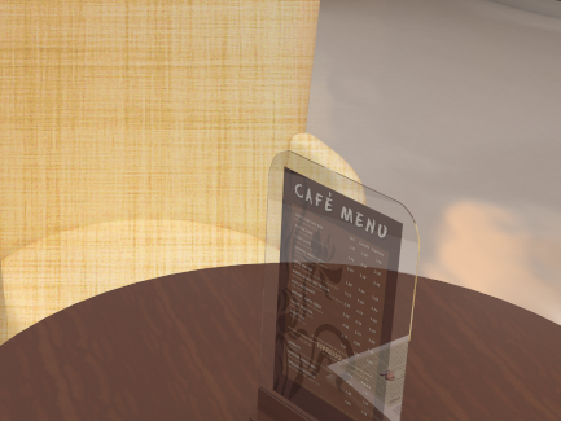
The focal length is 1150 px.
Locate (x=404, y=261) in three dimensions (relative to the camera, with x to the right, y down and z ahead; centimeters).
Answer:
(12, 5, 109)

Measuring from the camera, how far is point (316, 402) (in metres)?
1.25

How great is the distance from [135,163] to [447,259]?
1.19 meters

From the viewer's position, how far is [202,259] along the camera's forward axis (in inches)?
82.6

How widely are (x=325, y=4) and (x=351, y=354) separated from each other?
427 cm

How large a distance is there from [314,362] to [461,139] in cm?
277

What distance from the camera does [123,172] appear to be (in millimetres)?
2204

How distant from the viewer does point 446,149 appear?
3.82 meters

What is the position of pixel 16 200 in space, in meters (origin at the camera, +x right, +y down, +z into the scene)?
(-0.47, -0.02, 2.09)

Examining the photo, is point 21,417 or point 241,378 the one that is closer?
point 21,417

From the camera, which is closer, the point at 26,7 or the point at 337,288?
the point at 337,288

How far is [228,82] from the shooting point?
2135mm

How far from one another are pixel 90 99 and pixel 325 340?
1.06m

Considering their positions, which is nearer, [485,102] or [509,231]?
[509,231]

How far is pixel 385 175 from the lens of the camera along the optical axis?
11.8ft

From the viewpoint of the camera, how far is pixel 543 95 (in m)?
4.35

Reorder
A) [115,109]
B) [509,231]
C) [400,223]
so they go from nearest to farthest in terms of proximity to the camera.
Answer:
[400,223] → [115,109] → [509,231]

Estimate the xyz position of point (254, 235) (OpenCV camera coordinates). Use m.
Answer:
(-0.05, 0.05, 2.20)

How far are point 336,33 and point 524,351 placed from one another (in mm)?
3581

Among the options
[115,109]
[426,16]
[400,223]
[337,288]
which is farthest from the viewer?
[426,16]

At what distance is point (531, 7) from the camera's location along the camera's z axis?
5.38 meters

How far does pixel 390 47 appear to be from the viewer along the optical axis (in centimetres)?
478

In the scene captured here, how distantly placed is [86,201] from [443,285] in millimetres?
844
